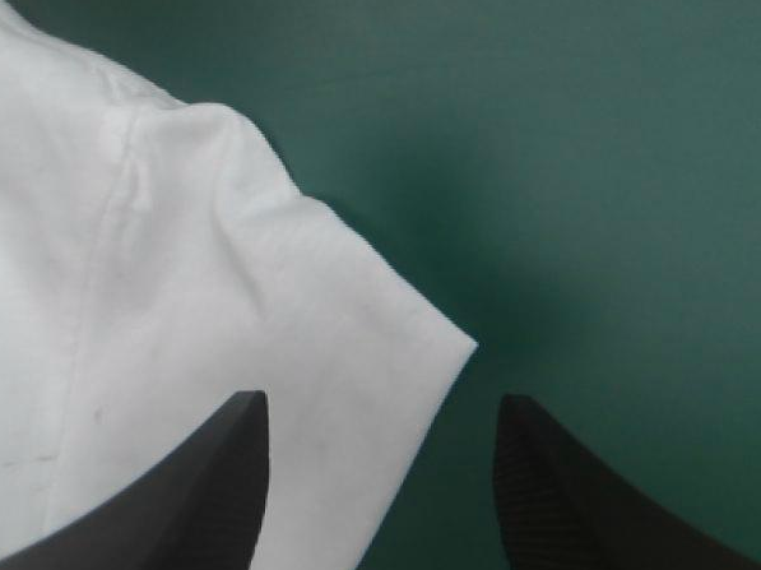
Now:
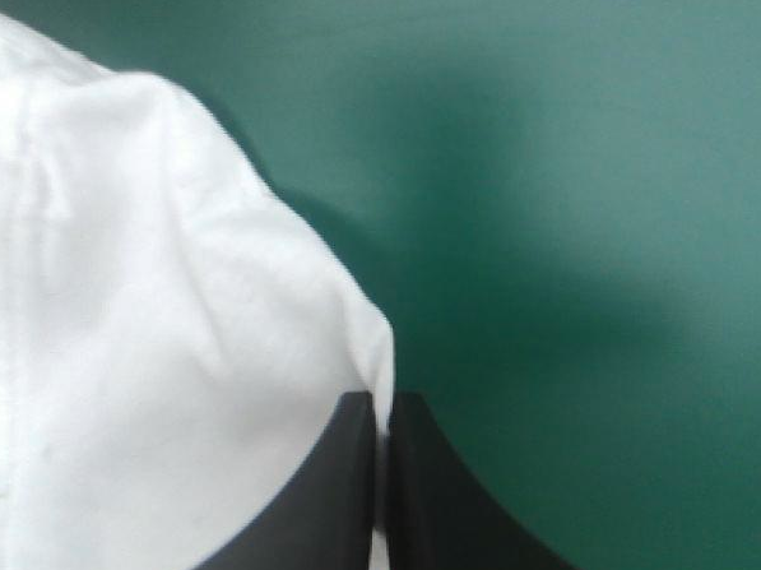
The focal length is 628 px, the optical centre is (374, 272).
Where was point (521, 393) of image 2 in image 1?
[497, 355]
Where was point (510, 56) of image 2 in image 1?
[483, 92]
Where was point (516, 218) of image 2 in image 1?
[491, 214]
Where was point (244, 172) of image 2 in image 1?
[280, 178]
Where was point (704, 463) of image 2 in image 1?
[642, 411]
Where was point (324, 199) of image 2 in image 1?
[342, 200]
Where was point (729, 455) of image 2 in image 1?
[662, 404]
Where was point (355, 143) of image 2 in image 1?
[366, 156]
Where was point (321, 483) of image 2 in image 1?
on the gripper
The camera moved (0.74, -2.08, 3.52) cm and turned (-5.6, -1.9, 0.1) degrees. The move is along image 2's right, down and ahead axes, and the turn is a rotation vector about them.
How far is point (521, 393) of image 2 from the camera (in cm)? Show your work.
Same point in image 1: (497, 355)
Lens distortion: small
With the camera's turn undone = (497, 355) rotated by (5.6, 1.9, -0.1) degrees = (518, 293)
Disparity in y = 293 - 393 = -100 px
Pixels from centre = 293 - 272 = 21 px
Depth = (focal length · move down - pixels from centre · move ahead) / disparity = (628 · (-2.08) - 21 · 3.52) / (-100) = (-1306.24 - 73.92) / (-100) = -1380.16 / (-100) = 13.8 cm
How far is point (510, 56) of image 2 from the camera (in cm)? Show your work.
Same point in image 1: (483, 92)
Lens distortion: small
With the camera's turn undone = (483, 92) rotated by (5.6, 1.9, -0.1) degrees = (508, 22)
Disparity in y = 22 - 56 = -34 px
Pixels from centre = 22 - 272 = -250 px
Depth = (focal length · move down - pixels from centre · move ahead) / disparity = (628 · (-2.08) - (-250) · 3.52) / (-34) = (-1306.24 - (-880)) / (-34) = -426.24 / (-34) = 12.5 cm
